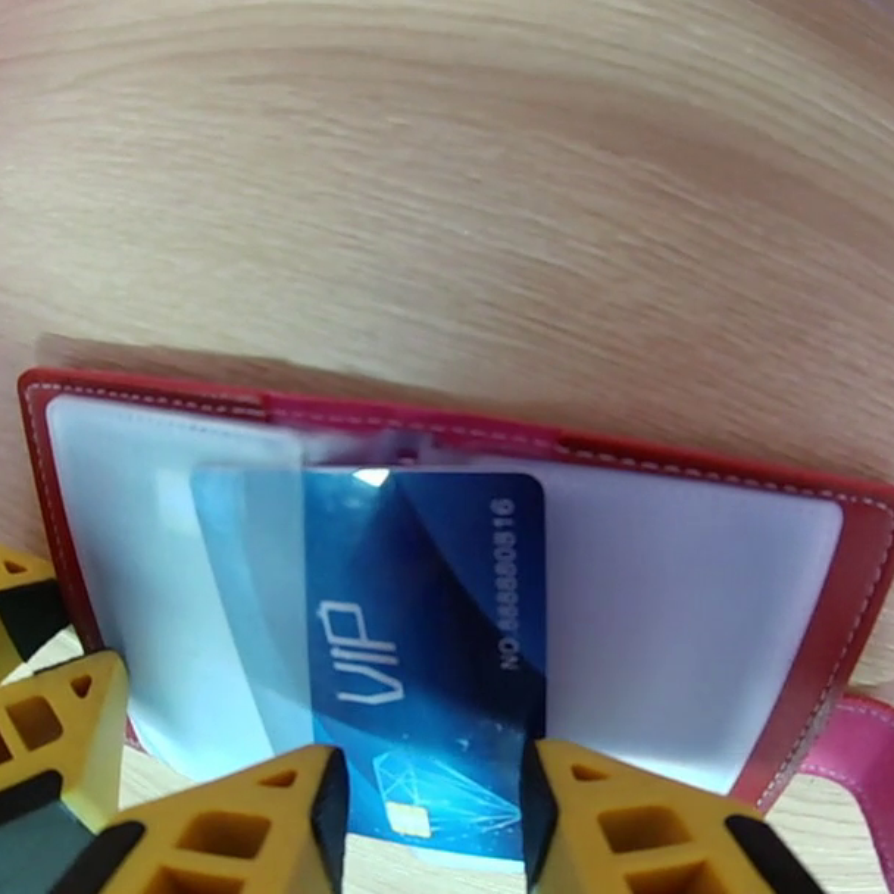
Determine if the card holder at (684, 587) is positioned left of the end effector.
No
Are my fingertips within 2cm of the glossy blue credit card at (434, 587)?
No
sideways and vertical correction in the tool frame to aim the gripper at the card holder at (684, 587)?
Right by 3.5cm, then up by 3.1cm
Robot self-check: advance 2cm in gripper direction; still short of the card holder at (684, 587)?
No
